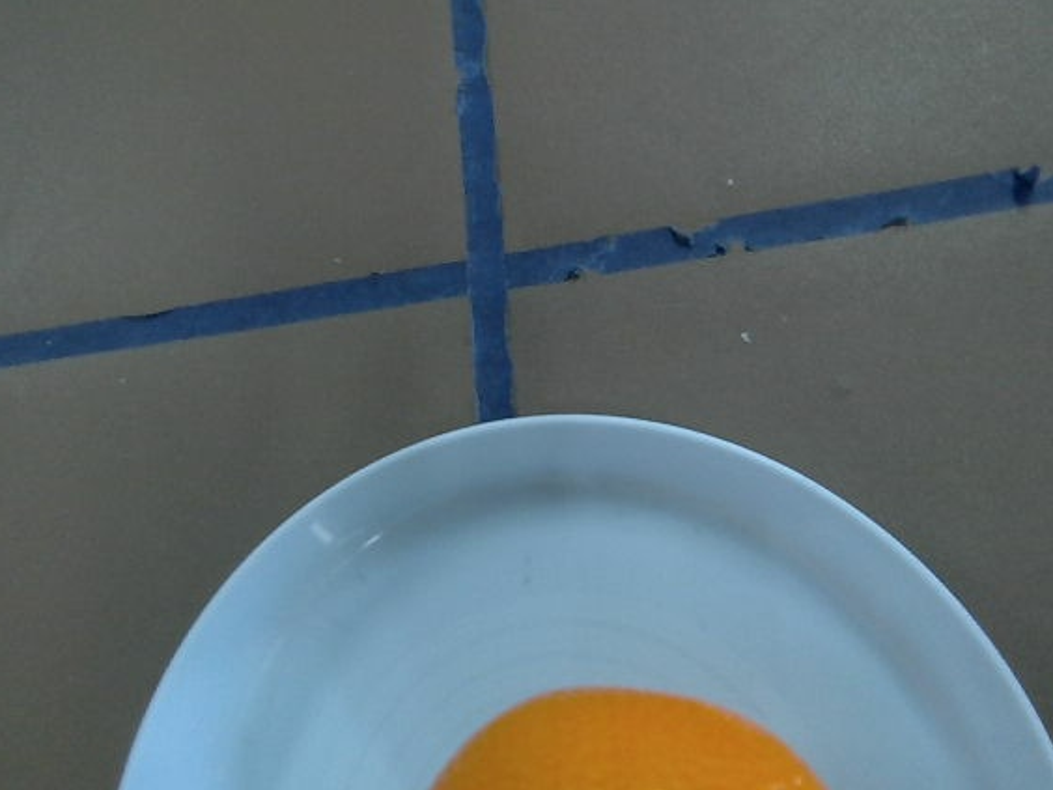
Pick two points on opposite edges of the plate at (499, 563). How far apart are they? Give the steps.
Actual span ~ 16.2 cm
Edge pixels: (189, 634), (982, 634)
Span in the image = 982 - 189 = 793 px
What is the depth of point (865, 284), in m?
0.200
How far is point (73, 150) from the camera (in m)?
0.263
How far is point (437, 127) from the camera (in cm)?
23.6
